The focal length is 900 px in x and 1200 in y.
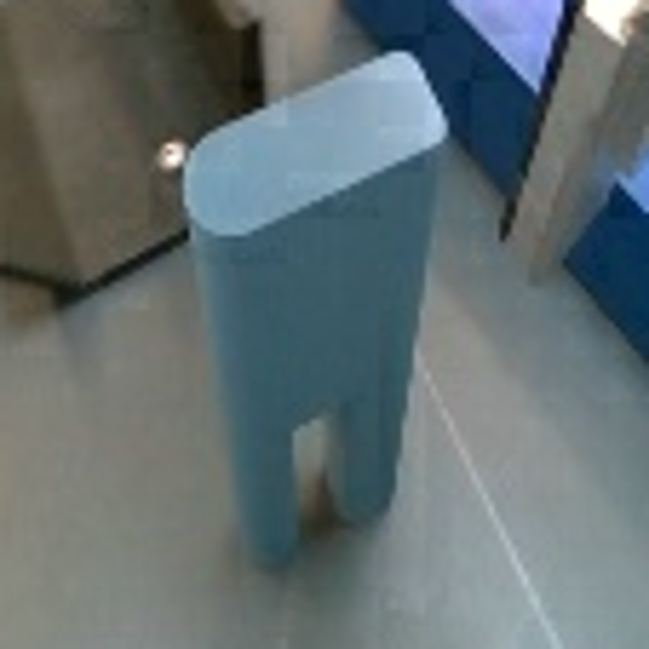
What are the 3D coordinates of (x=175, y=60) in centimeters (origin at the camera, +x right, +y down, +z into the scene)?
(-6.3, -8.3, 36.7)

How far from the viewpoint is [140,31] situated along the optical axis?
37.3cm

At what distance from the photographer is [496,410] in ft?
1.05

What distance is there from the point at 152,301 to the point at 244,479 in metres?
0.10

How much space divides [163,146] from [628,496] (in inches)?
7.63

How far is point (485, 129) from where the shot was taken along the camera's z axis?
1.127ft

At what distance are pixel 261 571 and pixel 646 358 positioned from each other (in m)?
0.15

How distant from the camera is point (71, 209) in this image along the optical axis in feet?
1.12

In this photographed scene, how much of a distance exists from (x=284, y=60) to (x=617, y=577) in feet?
0.65

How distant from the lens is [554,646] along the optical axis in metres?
0.29

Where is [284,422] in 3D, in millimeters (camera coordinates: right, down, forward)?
(-10, 18, 230)

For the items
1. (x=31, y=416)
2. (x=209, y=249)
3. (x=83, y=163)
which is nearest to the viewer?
(x=209, y=249)

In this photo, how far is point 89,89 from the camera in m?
0.36

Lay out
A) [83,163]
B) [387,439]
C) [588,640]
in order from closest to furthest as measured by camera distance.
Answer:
[387,439]
[588,640]
[83,163]

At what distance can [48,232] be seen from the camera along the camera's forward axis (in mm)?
327

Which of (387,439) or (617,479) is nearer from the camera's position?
(387,439)

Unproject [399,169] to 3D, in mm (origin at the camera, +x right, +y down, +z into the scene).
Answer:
(14, -23, 176)

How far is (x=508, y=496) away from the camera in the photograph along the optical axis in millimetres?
310

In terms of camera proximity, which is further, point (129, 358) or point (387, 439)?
point (129, 358)

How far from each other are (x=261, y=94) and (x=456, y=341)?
0.318 feet

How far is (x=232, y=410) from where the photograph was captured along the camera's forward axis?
0.731ft

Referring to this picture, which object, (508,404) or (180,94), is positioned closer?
(508,404)

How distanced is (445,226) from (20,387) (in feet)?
0.54
